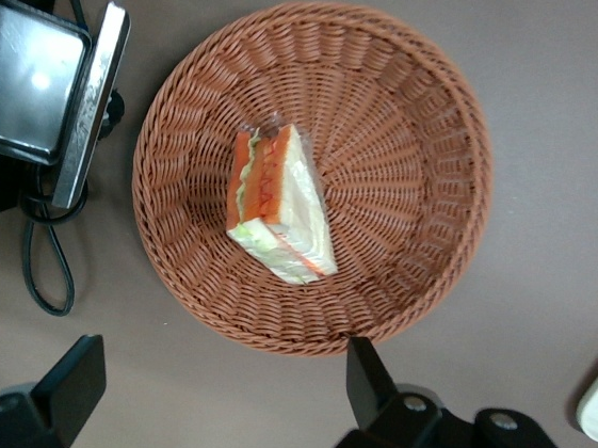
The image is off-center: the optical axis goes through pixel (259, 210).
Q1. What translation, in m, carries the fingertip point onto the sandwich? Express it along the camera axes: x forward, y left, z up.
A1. (0.097, -0.023, 0.046)

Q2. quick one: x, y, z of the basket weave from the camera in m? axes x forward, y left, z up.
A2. (0.360, -0.112, 0.084)

